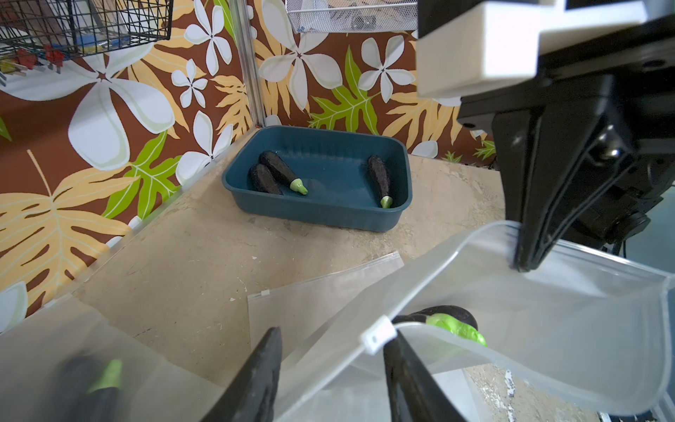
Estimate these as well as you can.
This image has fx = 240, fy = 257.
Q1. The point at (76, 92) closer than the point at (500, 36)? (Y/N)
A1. N

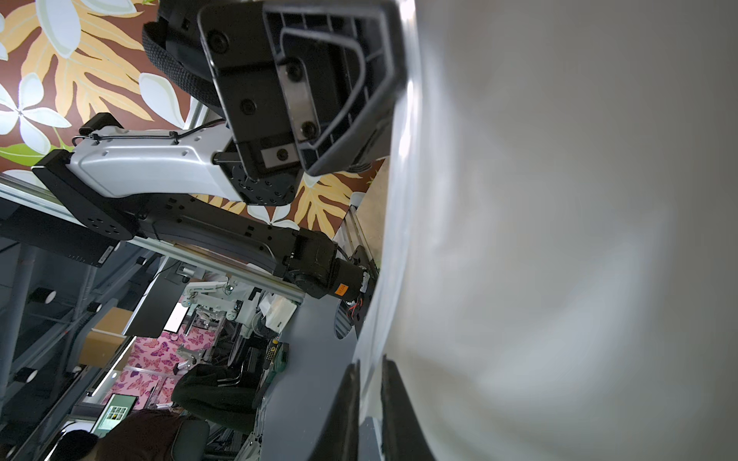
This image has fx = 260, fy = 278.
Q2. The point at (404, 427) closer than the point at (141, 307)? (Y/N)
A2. Y

